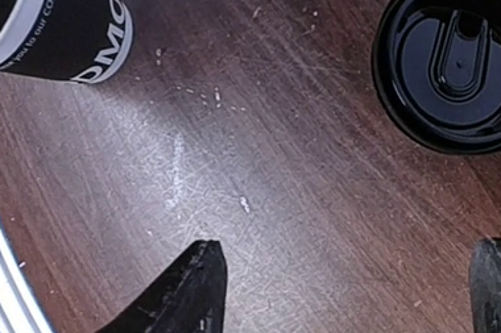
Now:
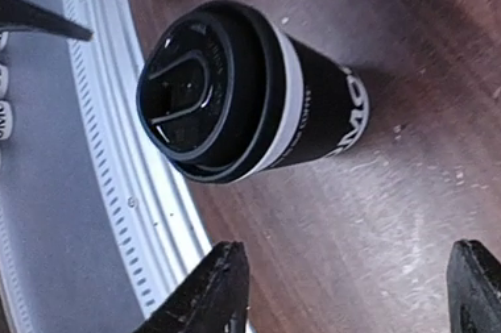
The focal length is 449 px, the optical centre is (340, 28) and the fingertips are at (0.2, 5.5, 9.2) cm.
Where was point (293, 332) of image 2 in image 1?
[67, 287]
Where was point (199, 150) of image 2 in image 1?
out of view
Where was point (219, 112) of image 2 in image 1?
out of view
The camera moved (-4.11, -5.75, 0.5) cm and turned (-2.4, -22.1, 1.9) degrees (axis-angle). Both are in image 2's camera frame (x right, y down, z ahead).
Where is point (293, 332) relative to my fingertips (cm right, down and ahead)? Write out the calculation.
In image 1: (67, 287)
Lens distortion: noticeable, but triangulation still works here
Without the rotation = (67, 287) rotated by (2.4, 22.1, -1.9) degrees = (277, 236)
Shift in y = 236 - 332 = -96 px
Pixels from centre = 236 - 28 = 208 px
Depth = (focal length · move down - pixels from centre · move ahead) / shift = (449 · (-5.75) - 208 · 0.5) / (-96) = (-2581.75 - 104) / (-96) = -2685.75 / (-96) = 28.0 cm
Right of the camera ≈ -3.5 cm
Down from the camera ≈ 22.7 cm
Offset = (right, down, depth) - fingertips = (-3.5, 22.7, 28.0) - (0.2, 5.5, 9.2) = (-3.7, 17.2, 18.8) cm
If I closed now, would that point be between the fingertips? no
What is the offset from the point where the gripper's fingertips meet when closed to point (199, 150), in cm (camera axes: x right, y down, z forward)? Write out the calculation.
In image 1: out of view, so can't triangulate
Depth ≈ 17.9 cm
Right of the camera ≈ -6.0 cm
Down from the camera ≈ 5.2 cm
Offset = (right, down, depth) - fingertips = (-6.0, 5.2, 17.9) - (0.2, 5.5, 9.2) = (-6.2, -0.3, 8.7) cm
If I closed now, would that point be between the fingertips? no
